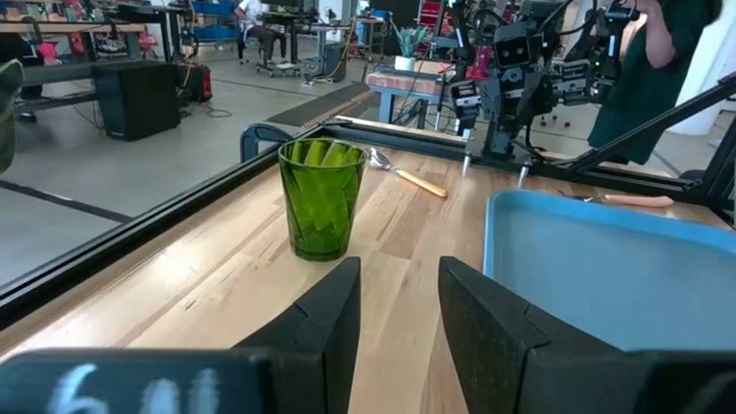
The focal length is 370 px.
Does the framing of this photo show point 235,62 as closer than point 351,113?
No

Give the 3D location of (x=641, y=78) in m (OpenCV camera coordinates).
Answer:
(1.118, -0.544, 1.521)

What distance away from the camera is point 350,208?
0.39 m

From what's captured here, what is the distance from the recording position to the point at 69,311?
31.0 centimetres

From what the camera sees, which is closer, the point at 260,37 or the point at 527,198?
the point at 527,198

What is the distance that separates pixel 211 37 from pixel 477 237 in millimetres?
6543

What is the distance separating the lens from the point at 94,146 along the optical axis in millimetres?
2917

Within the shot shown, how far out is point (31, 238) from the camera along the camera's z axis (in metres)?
1.80

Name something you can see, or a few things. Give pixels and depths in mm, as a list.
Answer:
- cup [322,197]: 368 mm

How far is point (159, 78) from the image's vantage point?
10.496ft

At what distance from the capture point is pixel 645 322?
1.179ft

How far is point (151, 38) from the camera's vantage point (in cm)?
401.1

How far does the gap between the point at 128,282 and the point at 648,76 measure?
188.6 centimetres

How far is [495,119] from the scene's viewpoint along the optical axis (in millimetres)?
533

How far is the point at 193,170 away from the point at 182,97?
6.081 feet

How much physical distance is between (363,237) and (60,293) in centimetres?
30.0

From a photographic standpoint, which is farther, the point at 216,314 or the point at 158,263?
the point at 158,263

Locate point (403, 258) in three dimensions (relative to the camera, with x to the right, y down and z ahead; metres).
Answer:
(0.037, 0.054, 0.426)
